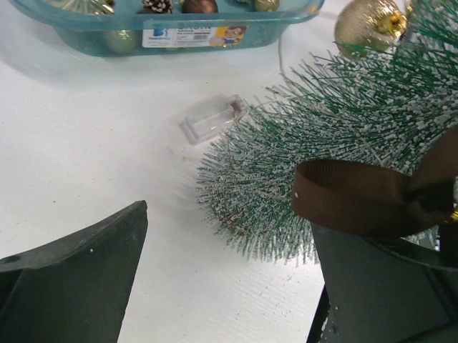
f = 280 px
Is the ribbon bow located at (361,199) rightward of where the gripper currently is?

Yep

